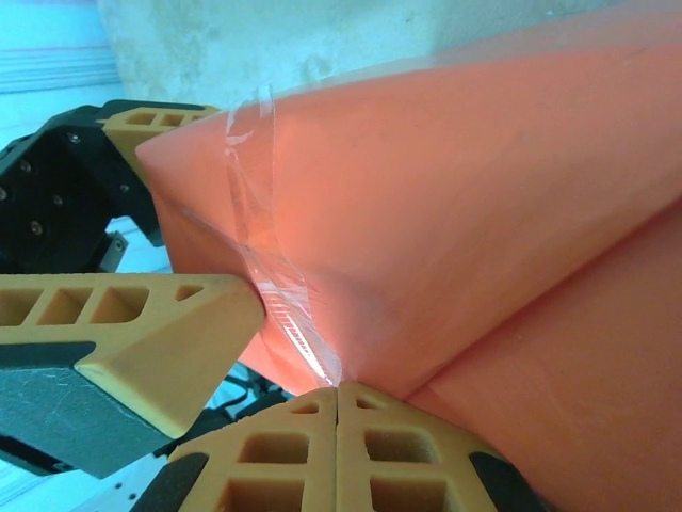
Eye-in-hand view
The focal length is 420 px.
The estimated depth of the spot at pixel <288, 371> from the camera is 11.8 centimeters.
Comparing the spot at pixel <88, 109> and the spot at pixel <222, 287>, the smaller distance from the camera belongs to the spot at pixel <222, 287>.
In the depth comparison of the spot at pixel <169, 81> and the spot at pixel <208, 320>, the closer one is the spot at pixel <208, 320>.
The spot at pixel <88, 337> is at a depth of 8.6 centimeters.
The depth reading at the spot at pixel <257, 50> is 31.9 centimeters.
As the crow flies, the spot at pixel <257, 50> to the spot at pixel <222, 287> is 27.5 centimeters.
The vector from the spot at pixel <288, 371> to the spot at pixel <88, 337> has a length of 5.2 centimeters.
